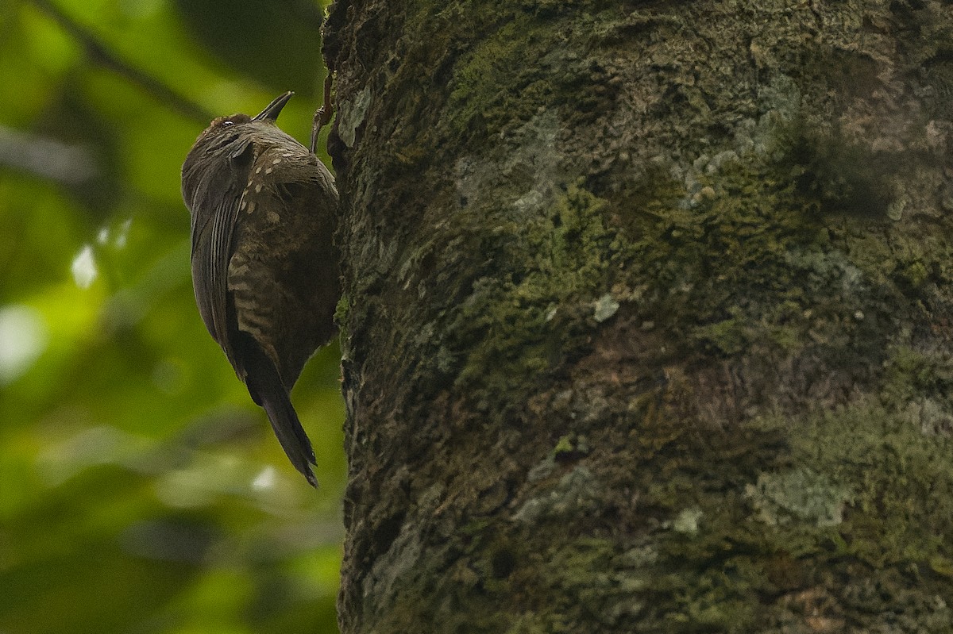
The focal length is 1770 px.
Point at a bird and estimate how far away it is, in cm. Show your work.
Position in the image: (265, 259)
Edge pixels: (248, 116), (314, 485)
Apparent span = sqrt((314 - 248)^2 + (485 - 116)^2) = 375 px
Physical span: about 13.0 cm
Distance = focal length * physical span / apparent span = 1770 * 13.0 / 375 = 61.4 cm
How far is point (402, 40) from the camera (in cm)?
46.4
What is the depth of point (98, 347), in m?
0.73
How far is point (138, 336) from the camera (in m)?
0.73
